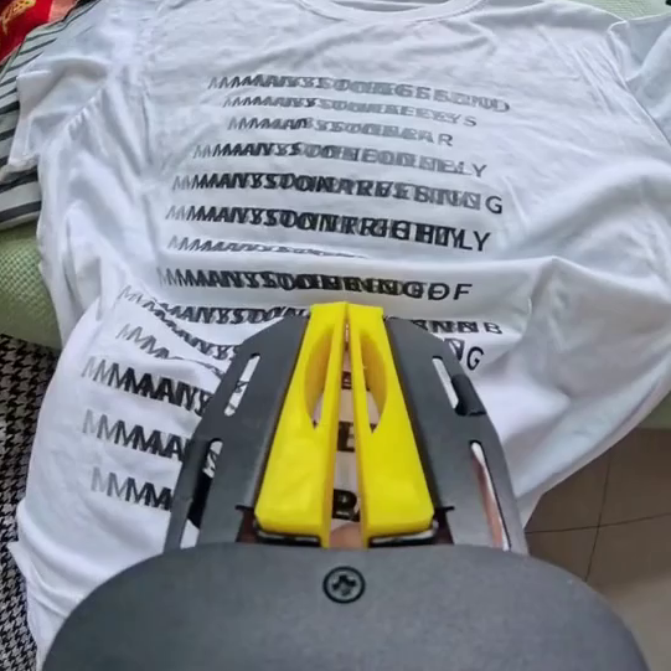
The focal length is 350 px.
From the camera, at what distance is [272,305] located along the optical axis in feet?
0.633

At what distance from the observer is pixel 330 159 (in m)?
0.201

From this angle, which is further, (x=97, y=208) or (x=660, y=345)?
(x=97, y=208)

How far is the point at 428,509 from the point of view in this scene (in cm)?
6.1

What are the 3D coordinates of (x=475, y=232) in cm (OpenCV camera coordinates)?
(7.9, -5.8, 18.1)

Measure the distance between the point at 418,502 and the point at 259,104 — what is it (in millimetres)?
267

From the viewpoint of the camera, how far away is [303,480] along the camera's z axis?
0.067 metres

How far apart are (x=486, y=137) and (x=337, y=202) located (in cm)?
11.3

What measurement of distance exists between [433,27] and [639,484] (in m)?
0.876

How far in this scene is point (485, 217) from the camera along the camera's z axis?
18.1cm

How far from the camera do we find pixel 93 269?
229 mm

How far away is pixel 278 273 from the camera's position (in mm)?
188

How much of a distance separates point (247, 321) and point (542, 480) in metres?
0.207

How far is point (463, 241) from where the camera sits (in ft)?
0.600

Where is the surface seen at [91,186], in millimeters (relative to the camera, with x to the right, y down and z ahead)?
(-207, -121, 235)

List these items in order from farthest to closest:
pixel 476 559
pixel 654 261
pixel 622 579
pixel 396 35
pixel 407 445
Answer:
pixel 622 579, pixel 396 35, pixel 654 261, pixel 407 445, pixel 476 559

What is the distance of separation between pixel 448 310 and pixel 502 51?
23.7cm

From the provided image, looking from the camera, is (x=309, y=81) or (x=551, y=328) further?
(x=309, y=81)

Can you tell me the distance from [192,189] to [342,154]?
0.105 metres

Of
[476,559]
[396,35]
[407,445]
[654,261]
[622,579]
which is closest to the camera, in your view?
[476,559]

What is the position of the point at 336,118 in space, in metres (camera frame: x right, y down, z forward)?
(-0.001, -0.148, 0.210)

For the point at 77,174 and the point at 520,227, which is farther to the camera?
the point at 77,174

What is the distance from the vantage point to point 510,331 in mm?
172
